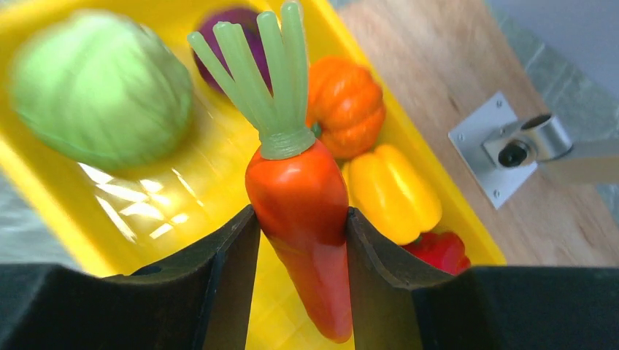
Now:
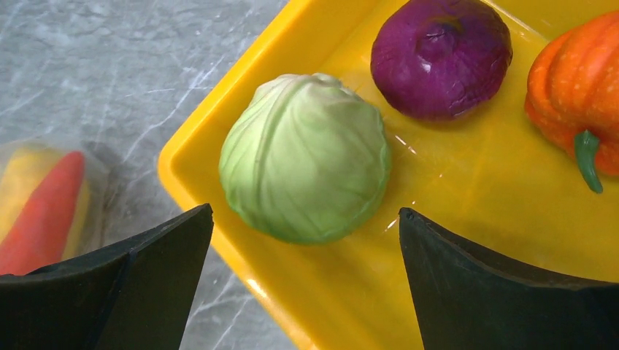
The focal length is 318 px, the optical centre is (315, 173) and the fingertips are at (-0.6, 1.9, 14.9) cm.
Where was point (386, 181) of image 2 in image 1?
[184, 125]
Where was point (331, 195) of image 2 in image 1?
[134, 116]
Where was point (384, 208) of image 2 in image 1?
[180, 149]
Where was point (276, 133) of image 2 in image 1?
[93, 54]
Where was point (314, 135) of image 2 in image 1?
[129, 65]
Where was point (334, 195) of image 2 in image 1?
[136, 117]
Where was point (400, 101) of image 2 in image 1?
[209, 74]
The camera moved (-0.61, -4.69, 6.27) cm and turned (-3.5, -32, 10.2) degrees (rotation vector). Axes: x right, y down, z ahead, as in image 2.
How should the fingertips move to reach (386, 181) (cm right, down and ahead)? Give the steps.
Same point in image 1: (184, 125)
Lens distortion: small
With the camera's turn undone = (184, 125) rotated by (3.5, 32, -10.2) degrees = (360, 116)
Parallax in y = 116 - 181 = -65 px
Pixels from centre = 116 - 173 = -57 px
Depth = (focal length × move down - pixels from centre × move ahead) / parallax = (318 × (-4.69) - (-57) × 6.27) / (-65) = (-1491.42 - (-357.39)) / (-65) = -1134.03 / (-65) = 17.4 cm
Right of the camera = (x - centre x) × depth / focal length = (386 - 315) × 17.4 / 318 = 3.9 cm
Down from the camera = (y - centre y) × depth / focal length = (181 - 173) × 17.4 / 318 = 0.4 cm
Offset = (right, down, depth) - fingertips = (3.9, 0.4, 17.4) - (-0.6, 1.9, 14.9) = (4.5, -1.5, 2.5) cm
If I closed now, would that point be between the fingertips? no
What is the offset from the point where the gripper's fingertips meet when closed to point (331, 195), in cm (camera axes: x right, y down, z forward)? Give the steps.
Same point in image 1: (134, 116)
Lens distortion: small
With the camera's turn undone = (134, 116) rotated by (3.5, 32, -10.2) degrees = (319, 119)
Parallax in y = 119 - 195 = -76 px
Pixels from centre = 119 - 173 = -54 px
Depth = (focal length × move down - pixels from centre × move ahead) / parallax = (318 × (-4.69) - (-54) × 6.27) / (-76) = (-1491.42 - (-338.58)) / (-76) = -1152.84 / (-76) = 15.2 cm
Right of the camera = (x - centre x) × depth / focal length = (331 - 315) × 15.2 / 318 = 0.8 cm
Down from the camera = (y - centre y) × depth / focal length = (195 - 173) × 15.2 / 318 = 1.1 cm
Offset = (right, down, depth) - fingertips = (0.8, 1.1, 15.2) - (-0.6, 1.9, 14.9) = (1.4, -0.8, 0.3) cm
If I closed now, would that point be between the fingertips? maybe
